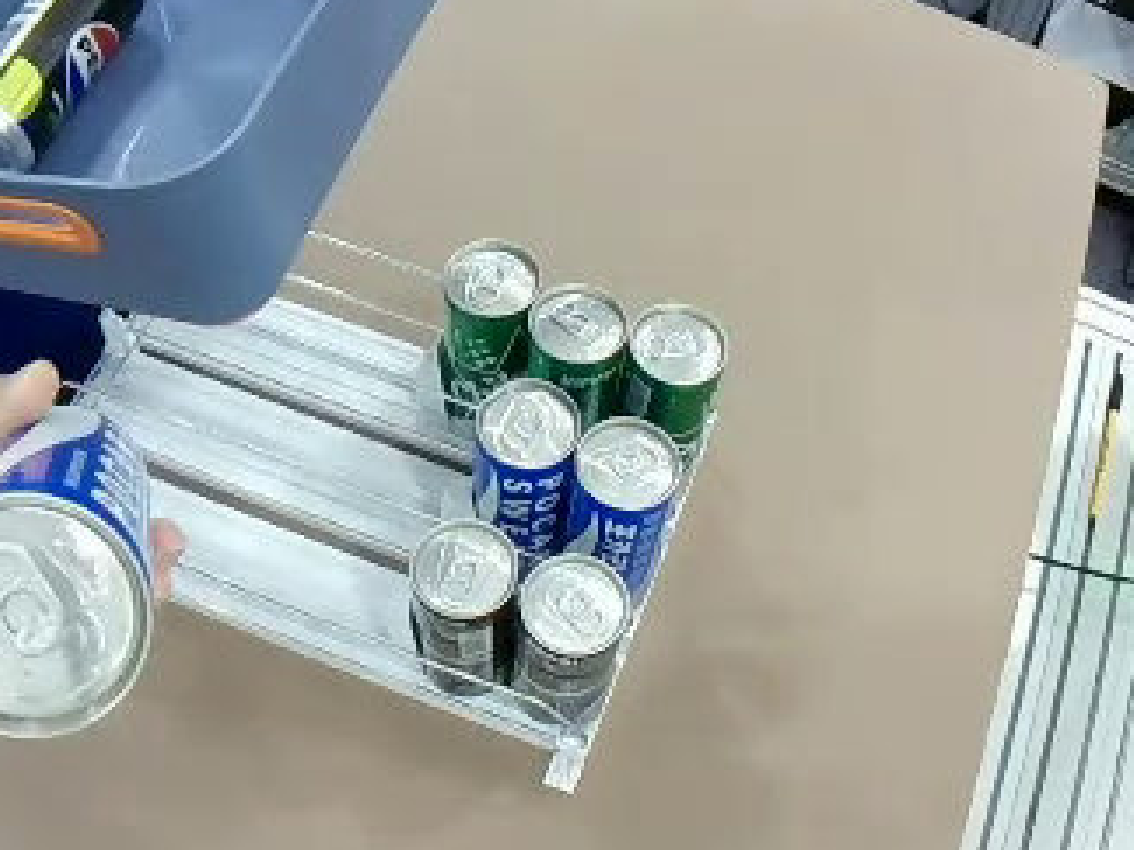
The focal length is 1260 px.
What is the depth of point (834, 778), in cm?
69.4
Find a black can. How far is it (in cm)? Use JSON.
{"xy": [68, 29], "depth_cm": 49.6}
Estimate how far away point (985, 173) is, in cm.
91.8
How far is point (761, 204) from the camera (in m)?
0.88
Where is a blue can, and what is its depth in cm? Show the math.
Location: (526, 421)
Edge pixels: (478, 461), (568, 475)
Size in the image = sqrt((568 - 478)^2 + (475 - 461)^2) = 91 px
Physical size: about 4.4 cm
Depth = focal length * physical size / size in the image = 1260 * 4.4 / 91 = 60.9 cm
